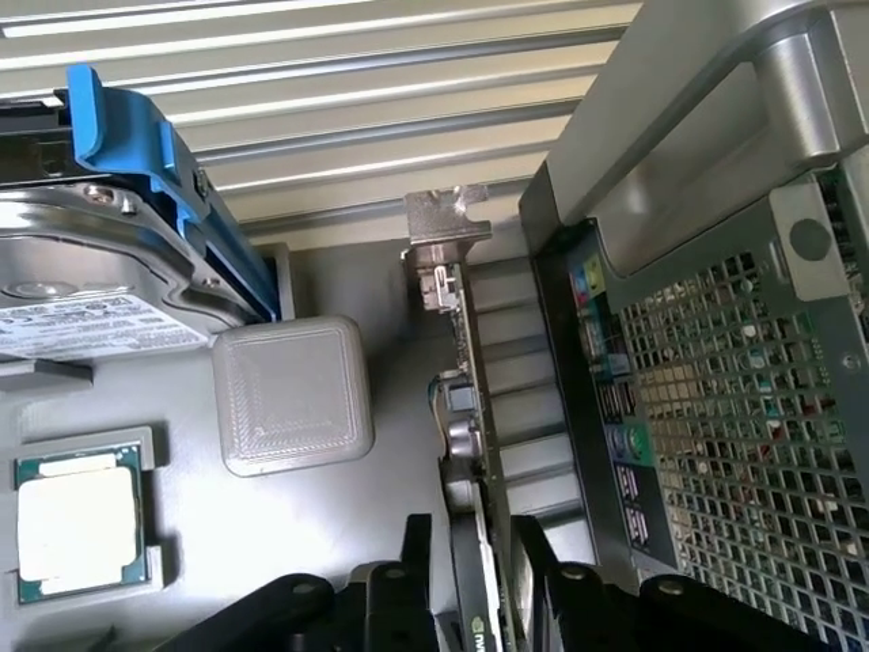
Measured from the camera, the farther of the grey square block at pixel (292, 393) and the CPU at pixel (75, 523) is the CPU.
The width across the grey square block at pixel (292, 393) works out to 29 mm.
